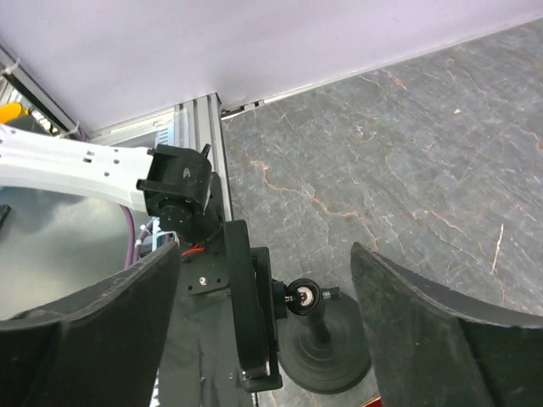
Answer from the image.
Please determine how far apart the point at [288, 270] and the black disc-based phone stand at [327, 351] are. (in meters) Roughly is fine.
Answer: roughly 0.11 m
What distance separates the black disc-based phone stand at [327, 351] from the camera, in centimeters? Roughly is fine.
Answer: Maybe 36 cm.
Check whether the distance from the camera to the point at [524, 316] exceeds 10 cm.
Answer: No
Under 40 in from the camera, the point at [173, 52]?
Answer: Yes
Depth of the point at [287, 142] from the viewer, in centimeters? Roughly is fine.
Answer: Its depth is about 56 cm.
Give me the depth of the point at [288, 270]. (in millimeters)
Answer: The depth is 435 mm.
